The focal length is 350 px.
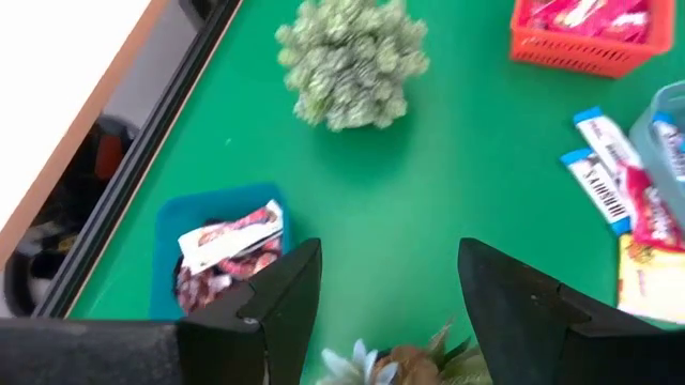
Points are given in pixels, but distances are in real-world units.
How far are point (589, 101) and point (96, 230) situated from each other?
0.591 meters

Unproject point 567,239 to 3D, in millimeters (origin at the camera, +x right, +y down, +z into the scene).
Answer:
(223, 43, 345)

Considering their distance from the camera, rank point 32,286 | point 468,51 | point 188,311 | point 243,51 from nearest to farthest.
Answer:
point 188,311, point 468,51, point 243,51, point 32,286

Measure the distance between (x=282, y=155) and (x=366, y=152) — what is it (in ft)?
0.336

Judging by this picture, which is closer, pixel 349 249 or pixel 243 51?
pixel 349 249

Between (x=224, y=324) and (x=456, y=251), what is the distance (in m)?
0.327

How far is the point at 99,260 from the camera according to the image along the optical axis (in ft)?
1.301

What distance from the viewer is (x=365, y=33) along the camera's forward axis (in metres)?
0.307

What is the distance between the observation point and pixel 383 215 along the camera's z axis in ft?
1.237

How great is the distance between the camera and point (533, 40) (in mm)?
392

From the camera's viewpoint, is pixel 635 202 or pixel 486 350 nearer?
pixel 486 350

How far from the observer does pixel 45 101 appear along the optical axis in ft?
1.547

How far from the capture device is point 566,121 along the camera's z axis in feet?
1.291

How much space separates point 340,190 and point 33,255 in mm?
798

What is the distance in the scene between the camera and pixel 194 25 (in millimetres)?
564

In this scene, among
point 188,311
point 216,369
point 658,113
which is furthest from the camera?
point 658,113

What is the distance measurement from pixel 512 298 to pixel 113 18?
663 mm

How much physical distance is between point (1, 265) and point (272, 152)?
1.142 feet

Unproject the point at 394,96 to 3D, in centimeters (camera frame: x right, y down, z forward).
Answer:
(4.7, -9.4, 32.9)

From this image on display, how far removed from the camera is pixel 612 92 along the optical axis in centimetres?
40.0

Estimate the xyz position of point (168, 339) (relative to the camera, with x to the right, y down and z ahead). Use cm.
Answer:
(-1.9, 1.5, 3.6)

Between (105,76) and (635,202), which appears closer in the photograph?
(635,202)

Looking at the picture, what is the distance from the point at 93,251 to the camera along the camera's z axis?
39.4 cm
